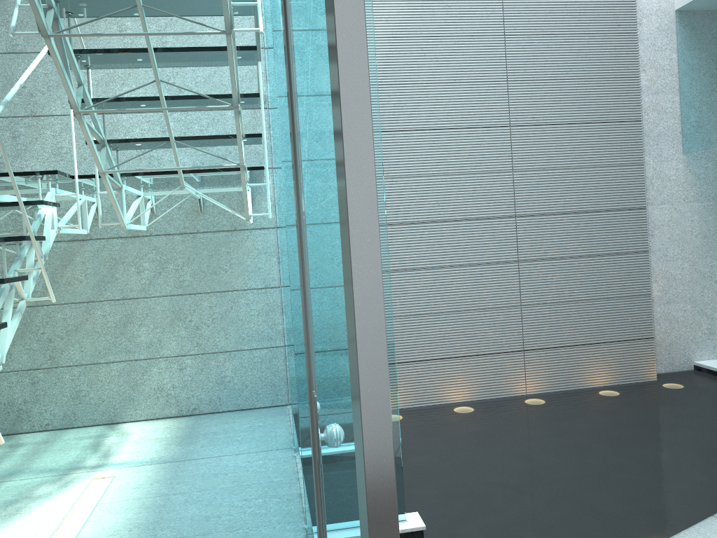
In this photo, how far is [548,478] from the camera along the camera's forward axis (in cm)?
288

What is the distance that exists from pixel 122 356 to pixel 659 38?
446 centimetres

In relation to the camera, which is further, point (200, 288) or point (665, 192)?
point (665, 192)

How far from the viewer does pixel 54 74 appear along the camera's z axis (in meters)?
3.98

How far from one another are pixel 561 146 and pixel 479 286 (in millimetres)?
1132

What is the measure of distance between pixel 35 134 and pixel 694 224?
4.69 meters

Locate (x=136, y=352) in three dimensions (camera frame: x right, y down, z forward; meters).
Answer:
(-1.45, 0.69, 4.07)

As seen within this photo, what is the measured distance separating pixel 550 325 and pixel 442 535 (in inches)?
87.9

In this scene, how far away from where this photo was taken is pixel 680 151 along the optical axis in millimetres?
4670

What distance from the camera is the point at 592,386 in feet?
14.4

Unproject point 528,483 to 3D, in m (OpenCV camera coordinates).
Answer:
(0.78, 1.08, 2.85)

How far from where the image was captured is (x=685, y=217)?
4.68 metres

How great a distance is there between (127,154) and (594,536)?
3.40 m

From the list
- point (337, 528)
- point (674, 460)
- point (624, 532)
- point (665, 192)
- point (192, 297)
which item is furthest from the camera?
point (665, 192)

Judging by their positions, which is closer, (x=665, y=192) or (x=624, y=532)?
(x=624, y=532)

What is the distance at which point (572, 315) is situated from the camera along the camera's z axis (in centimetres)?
435

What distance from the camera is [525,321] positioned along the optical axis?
14.1ft

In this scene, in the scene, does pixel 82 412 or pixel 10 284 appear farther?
pixel 82 412

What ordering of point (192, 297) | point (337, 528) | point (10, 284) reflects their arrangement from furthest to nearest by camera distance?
point (192, 297) → point (10, 284) → point (337, 528)

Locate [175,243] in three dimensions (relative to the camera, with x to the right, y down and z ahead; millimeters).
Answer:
(-1210, -27, 4102)

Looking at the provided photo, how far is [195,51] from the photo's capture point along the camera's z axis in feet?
8.47

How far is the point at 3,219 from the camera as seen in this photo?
3.94 meters

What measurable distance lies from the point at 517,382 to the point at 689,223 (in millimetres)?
1833
